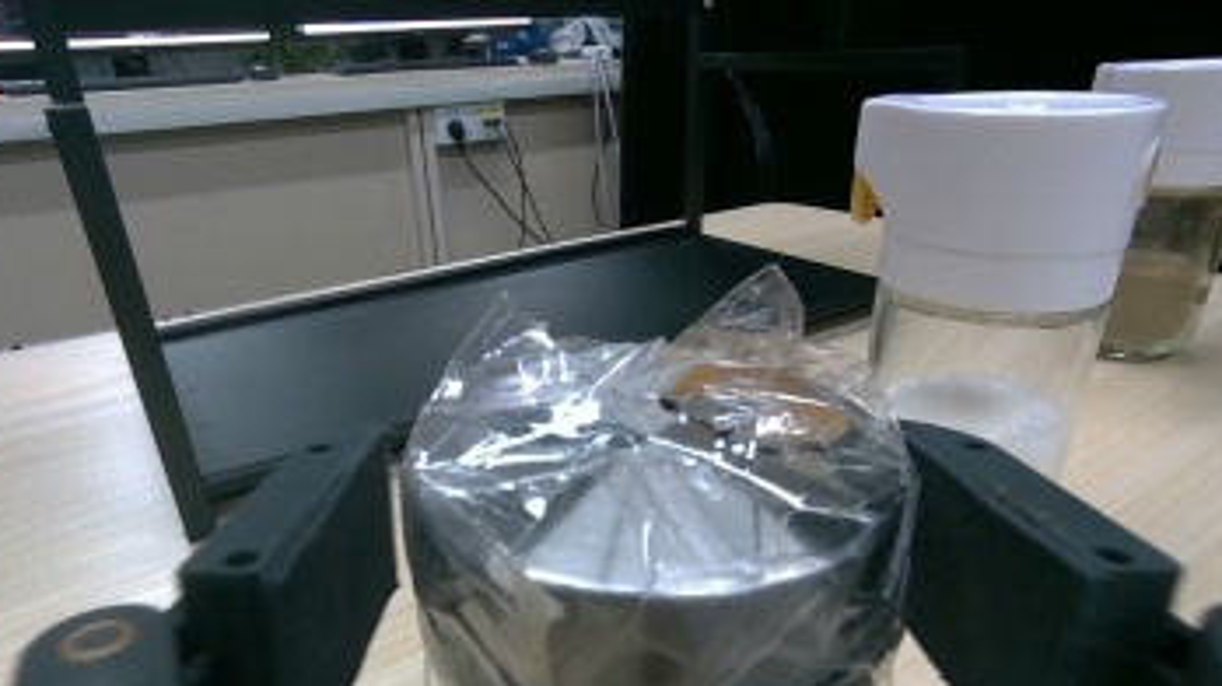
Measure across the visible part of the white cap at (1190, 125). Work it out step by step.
Physical span ≈ 5.1 cm
Endpoints: (1188, 62), (1193, 188)
Span in the image = √((1193 − 1188)² + (188 − 62)²) = 126 px
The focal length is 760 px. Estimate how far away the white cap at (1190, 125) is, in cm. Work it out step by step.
Distance = focal length × physical span ÷ span in the image = 760 × 5.1 ÷ 126 = 30.8 cm
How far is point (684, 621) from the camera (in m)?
0.060
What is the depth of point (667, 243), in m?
0.567
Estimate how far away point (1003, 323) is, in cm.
19.3
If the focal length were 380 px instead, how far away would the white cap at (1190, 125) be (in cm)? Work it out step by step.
Distance = focal length × physical span ÷ span in the image = 380 × 5.1 ÷ 126 = 15.4 cm
